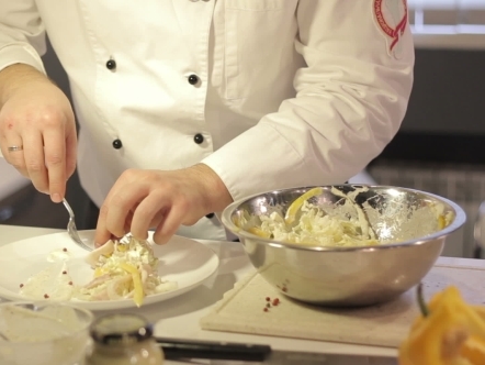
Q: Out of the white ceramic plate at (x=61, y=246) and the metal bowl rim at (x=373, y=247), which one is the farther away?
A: The white ceramic plate
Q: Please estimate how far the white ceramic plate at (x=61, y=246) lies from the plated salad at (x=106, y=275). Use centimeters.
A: 18.3 centimeters
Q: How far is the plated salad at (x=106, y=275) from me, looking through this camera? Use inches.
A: 56.8 inches
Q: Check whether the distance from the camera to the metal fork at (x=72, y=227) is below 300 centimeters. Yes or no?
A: Yes
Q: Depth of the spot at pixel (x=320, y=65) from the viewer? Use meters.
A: 1.679 meters
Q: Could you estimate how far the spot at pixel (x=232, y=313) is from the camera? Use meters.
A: 1.356 meters
